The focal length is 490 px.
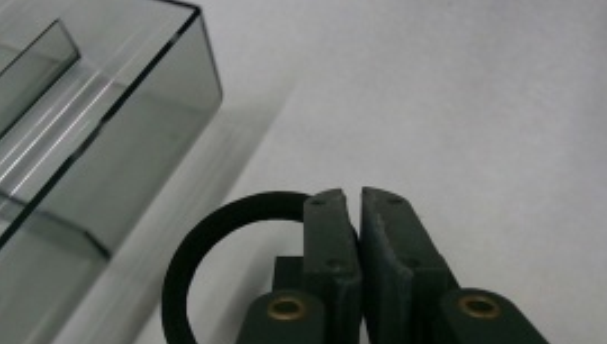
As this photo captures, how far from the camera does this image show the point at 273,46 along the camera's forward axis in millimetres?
187

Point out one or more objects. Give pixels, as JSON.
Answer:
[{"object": "black ring", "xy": [196, 264]}]

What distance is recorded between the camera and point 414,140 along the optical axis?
0.514 feet

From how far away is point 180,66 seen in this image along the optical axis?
0.427 ft

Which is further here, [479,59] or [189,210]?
[479,59]

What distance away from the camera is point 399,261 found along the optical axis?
0.246ft

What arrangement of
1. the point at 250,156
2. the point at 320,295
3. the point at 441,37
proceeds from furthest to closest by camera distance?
the point at 441,37 → the point at 250,156 → the point at 320,295

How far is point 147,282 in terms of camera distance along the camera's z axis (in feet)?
0.448

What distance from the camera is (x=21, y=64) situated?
0.536ft

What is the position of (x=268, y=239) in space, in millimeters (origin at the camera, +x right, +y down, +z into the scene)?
(-10, 20, 141)

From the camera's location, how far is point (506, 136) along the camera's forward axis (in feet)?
0.508

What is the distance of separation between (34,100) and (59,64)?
0.59 inches

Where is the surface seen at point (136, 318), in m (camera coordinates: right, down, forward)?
(-0.045, 0.040, 0.131)

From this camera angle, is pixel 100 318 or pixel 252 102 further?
pixel 252 102

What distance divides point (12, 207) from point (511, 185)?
15.2 centimetres

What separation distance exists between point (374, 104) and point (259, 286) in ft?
0.240

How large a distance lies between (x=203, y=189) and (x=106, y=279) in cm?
3.8

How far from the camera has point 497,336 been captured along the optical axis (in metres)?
0.062
